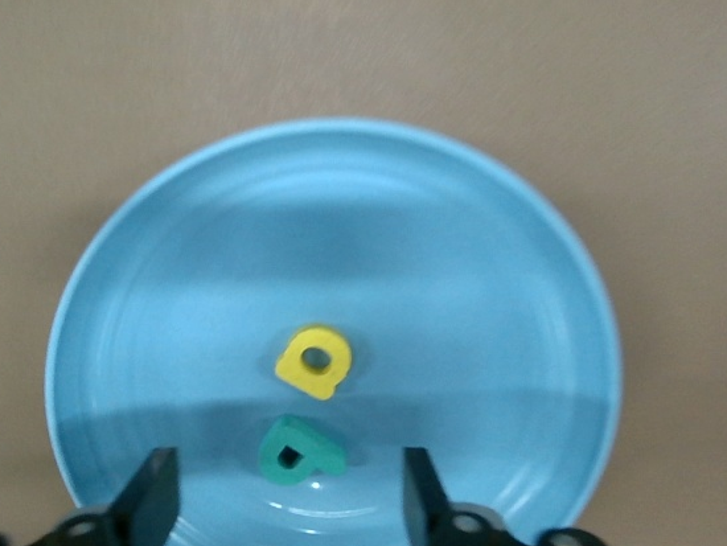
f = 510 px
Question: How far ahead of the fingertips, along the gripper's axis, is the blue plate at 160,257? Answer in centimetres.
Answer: 1.5 cm

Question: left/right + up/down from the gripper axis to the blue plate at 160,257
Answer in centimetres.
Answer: Left: 4.5 cm; up: 6.7 cm

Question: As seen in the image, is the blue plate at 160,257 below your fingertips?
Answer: No

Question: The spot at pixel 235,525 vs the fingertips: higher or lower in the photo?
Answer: Lower

